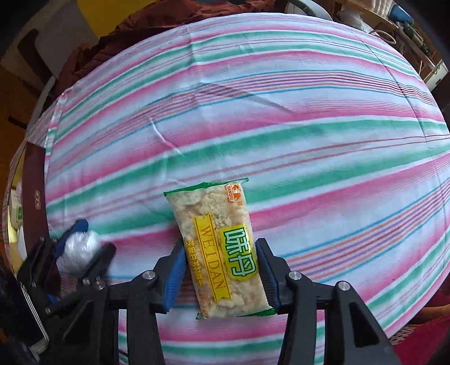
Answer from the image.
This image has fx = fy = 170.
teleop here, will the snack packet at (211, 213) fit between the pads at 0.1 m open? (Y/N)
Y

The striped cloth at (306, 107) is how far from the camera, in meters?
0.142 m

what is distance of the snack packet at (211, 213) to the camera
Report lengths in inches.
4.4 in

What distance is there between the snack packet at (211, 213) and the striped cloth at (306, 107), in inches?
5.5 in

